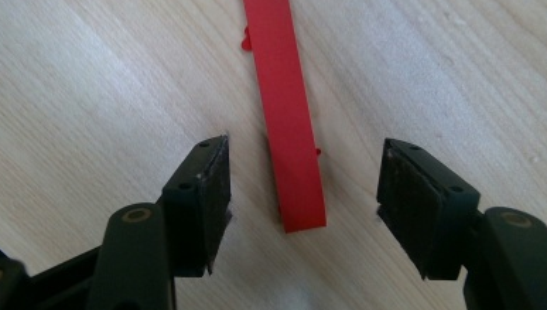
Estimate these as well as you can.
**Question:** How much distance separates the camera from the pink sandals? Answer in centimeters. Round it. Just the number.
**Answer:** Not found.

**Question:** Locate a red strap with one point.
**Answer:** (286, 87)

